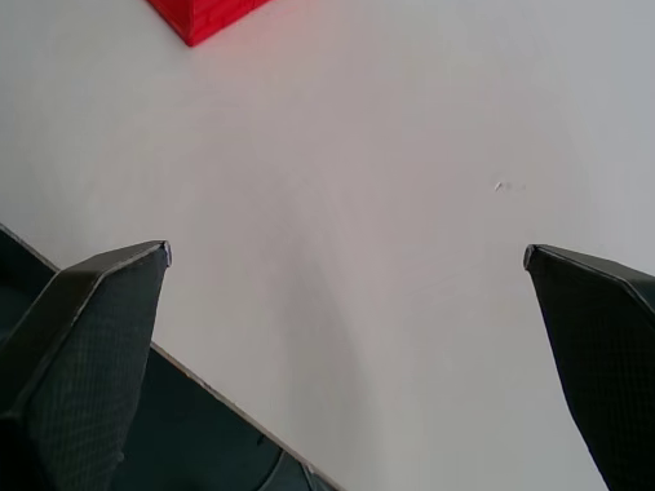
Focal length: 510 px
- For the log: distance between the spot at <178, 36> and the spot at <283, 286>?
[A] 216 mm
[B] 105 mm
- B
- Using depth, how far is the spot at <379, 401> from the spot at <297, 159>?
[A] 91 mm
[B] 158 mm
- A
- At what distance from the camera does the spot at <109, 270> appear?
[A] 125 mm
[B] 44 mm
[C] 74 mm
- C
